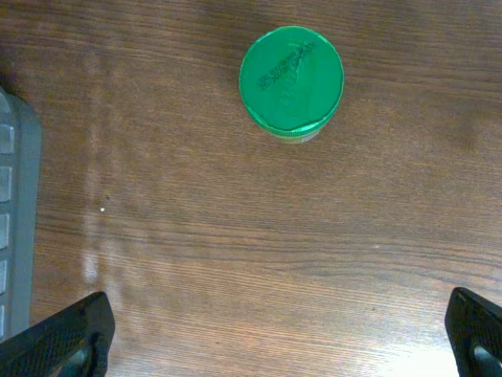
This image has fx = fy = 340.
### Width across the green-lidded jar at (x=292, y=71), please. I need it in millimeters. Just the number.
65

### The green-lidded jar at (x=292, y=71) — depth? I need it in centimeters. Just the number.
21.0

